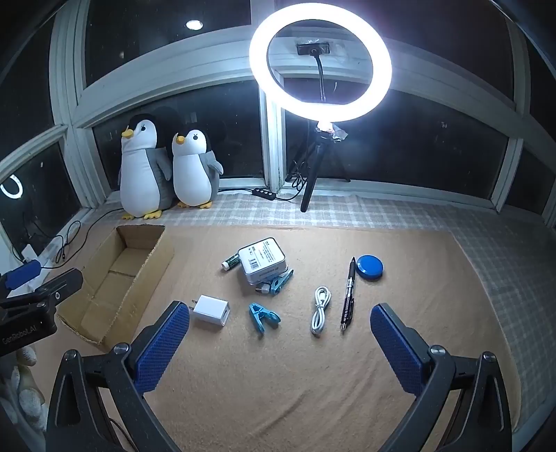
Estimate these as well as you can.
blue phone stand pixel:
Not in this picture.
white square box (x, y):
(x=262, y=261)
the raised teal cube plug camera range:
Can't see any raised teal cube plug.
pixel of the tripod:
(x=320, y=63)
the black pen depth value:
12.6 in.
